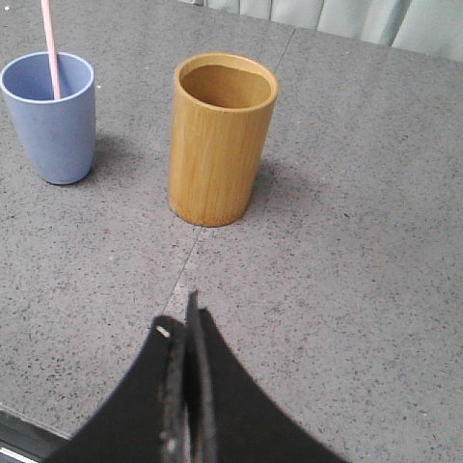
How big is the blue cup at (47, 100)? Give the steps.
Physical size ~ 11.6 cm
Edges: (47, 52), (47, 180)
Size in the image = 180 - 52 = 128 px
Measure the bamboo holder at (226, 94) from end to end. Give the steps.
Physical size ~ 14.8 cm
Edges: (218, 225), (228, 54)
Size in the image = sqrt((228 - 218)**2 + (225 - 54)**2) = 171 px
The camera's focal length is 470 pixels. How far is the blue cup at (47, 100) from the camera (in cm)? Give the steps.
Distance from the camera = focal length * physical size / size in the image = 470 * 11.6 / 128 = 42.6 cm
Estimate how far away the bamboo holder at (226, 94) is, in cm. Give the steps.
Distance from the camera = focal length * physical size / size in the image = 470 * 14.8 / 171 = 40.7 cm
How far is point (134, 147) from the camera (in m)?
0.512
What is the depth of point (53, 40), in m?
0.422
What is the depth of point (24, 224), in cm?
43.2
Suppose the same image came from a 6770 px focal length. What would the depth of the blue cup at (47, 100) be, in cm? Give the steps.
Distance from the camera = focal length * physical size / size in the image = 6770 * 11.6 / 128 = 613.5 cm
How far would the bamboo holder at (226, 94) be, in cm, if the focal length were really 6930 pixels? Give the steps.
Distance from the camera = focal length * physical size / size in the image = 6930 * 14.8 / 171 = 599.8 cm
